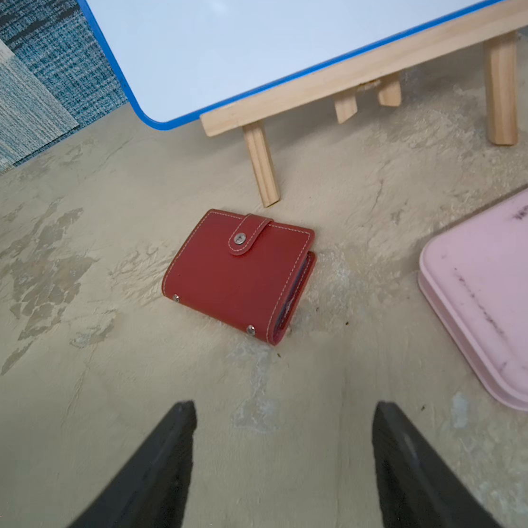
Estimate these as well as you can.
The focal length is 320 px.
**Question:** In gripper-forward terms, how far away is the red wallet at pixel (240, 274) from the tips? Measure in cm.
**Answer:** 13.5 cm

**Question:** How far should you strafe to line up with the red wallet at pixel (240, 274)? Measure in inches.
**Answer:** 1.3 in left

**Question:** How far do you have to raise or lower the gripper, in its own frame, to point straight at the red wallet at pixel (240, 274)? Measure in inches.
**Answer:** 1.5 in down

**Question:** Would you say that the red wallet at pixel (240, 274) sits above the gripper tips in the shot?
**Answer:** yes

